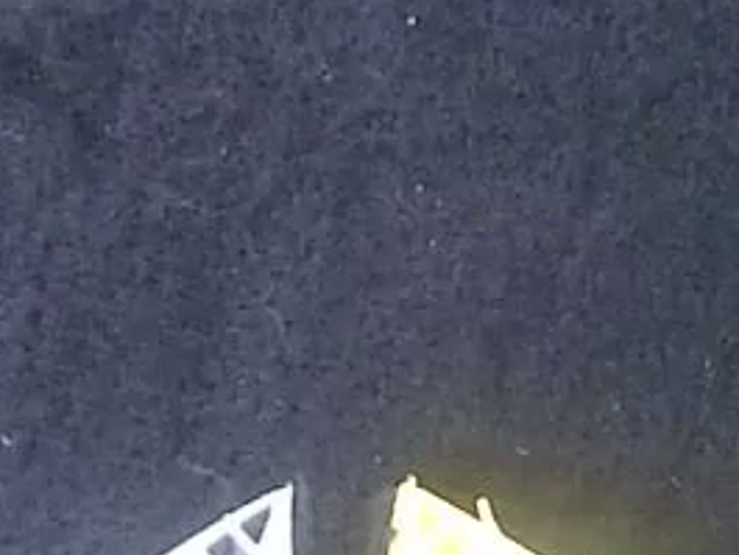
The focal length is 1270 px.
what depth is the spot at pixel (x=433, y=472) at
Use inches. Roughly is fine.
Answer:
5
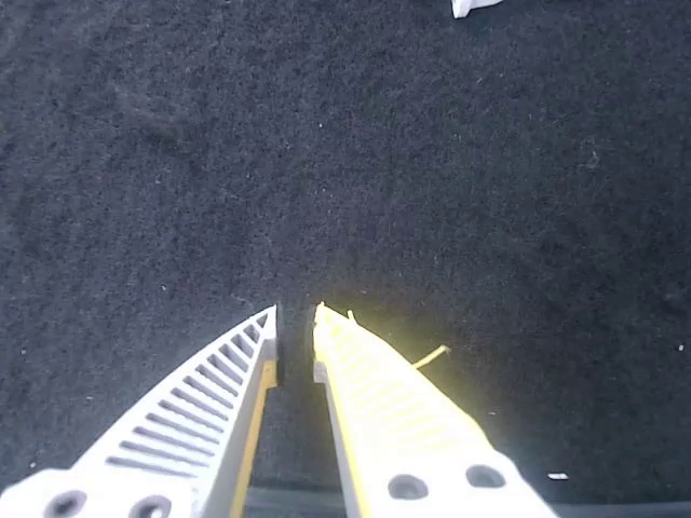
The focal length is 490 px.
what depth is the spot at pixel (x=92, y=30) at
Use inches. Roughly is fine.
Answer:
7
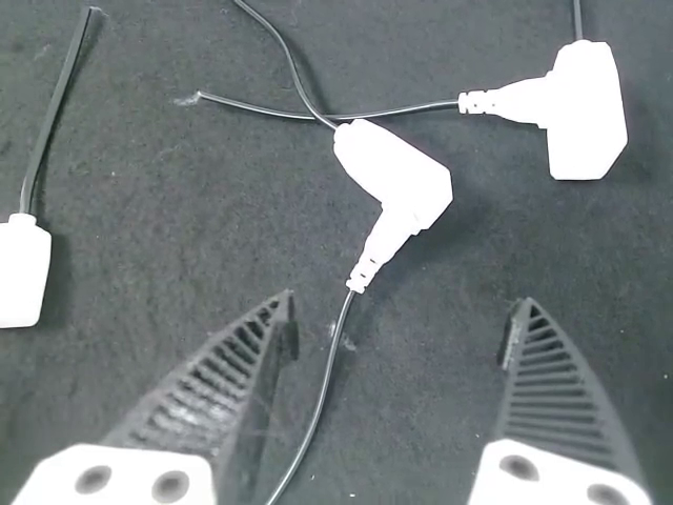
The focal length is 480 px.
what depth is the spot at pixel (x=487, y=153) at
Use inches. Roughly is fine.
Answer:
8
